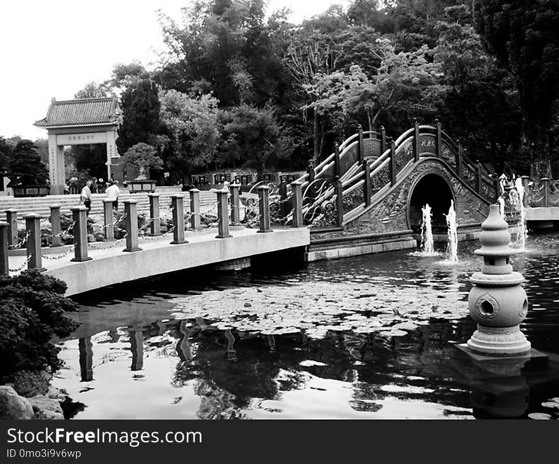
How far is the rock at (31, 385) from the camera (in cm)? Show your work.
Endpoints: (12, 386), (50, 383)
Real span ≈ 29.3 cm
Span in the image = √((50 − 12)² + (386 − 383)²) = 38 px
Focal length ≈ 700 px
Depth = focal length × real span / span in the image = 700 × 29.3 / 38 = 539.7 cm
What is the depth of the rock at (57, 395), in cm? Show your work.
Endpoints: (48, 388), (68, 396)
Real span ≈ 16.4 cm
Span in the image = √((68 − 48)² + (396 − 388)²) = 22 px
Depth = focal length × real span / span in the image = 700 × 16.4 / 22 = 521.8 cm
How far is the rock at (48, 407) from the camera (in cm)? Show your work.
Endpoints: (28, 399), (64, 419)
Real span ≈ 28.8 cm
Span in the image = √((64 − 28)² + (419 − 399)²) = 41 px
Depth = focal length × real span / span in the image = 700 × 28.8 / 41 = 491.7 cm
